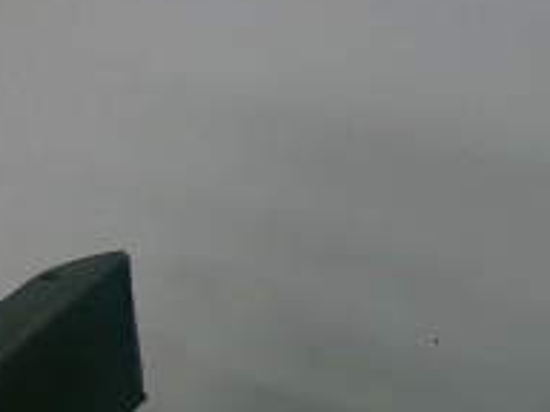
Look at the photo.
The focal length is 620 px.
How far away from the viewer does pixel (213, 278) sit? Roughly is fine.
around 13 cm
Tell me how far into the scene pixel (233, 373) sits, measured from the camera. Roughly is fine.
around 12 cm
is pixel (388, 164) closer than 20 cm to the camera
yes
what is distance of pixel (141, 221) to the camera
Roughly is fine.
around 14 cm
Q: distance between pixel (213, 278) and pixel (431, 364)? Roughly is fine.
around 5 cm
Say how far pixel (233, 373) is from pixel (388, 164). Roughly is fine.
around 5 cm
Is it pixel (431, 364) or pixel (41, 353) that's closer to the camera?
pixel (41, 353)
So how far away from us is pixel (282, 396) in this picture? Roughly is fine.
around 11 cm
